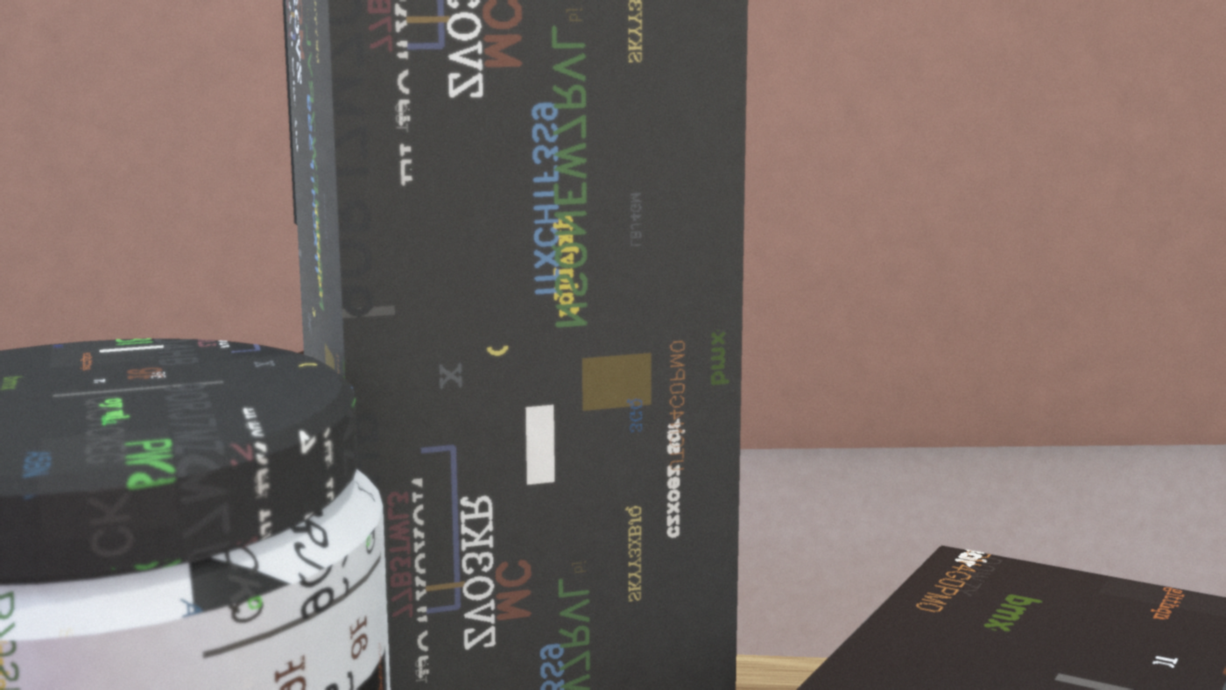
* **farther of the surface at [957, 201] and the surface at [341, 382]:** The surface at [957, 201]
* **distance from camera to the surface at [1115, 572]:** 2204 mm
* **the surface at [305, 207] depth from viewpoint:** 296 mm
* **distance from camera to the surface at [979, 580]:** 311 mm
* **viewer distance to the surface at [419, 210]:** 254 mm
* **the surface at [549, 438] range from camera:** 270 mm
